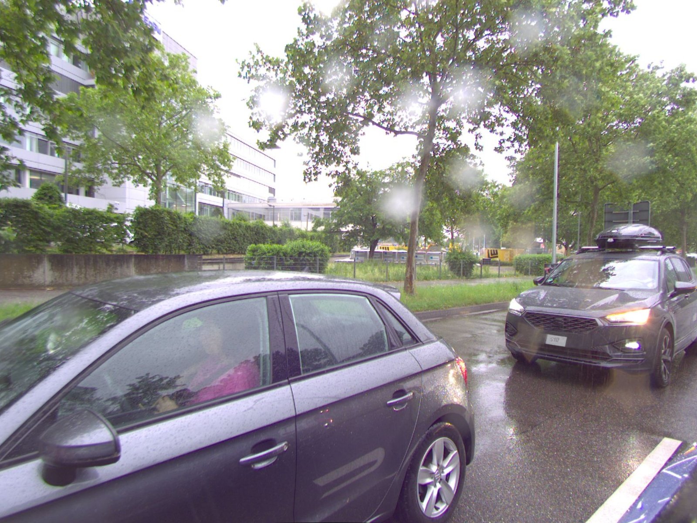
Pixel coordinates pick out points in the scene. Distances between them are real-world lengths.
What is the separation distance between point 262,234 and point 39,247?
14.1 m

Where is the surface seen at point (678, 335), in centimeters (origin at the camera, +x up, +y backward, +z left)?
(-90, -568, -416)

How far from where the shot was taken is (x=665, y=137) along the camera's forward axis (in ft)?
65.1

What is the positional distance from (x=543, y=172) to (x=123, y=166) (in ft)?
94.0

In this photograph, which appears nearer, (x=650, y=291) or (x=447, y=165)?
(x=650, y=291)

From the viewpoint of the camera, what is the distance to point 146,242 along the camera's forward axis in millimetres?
16956

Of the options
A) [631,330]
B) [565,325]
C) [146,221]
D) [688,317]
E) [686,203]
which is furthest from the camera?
[686,203]

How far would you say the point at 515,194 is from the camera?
2813 cm

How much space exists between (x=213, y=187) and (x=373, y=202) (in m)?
13.2

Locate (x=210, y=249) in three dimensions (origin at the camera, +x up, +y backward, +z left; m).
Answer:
(0.61, -21.53, 6.98)

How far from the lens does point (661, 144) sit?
20.5 metres

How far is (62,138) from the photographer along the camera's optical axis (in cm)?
802

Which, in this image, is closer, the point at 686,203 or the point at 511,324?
the point at 511,324

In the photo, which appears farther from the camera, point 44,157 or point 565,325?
point 44,157

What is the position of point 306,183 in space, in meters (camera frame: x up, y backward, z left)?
(2.53, -14.40, 1.41)

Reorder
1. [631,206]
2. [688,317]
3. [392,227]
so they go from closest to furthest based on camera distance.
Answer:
[688,317], [631,206], [392,227]

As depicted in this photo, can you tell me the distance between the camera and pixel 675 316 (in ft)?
18.3

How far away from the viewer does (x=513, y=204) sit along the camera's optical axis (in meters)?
26.4

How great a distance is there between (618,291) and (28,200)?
16.9m

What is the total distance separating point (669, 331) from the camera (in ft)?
17.8

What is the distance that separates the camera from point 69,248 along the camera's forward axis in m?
15.1

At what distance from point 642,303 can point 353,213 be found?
28.1 meters

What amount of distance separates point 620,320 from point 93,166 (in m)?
30.9
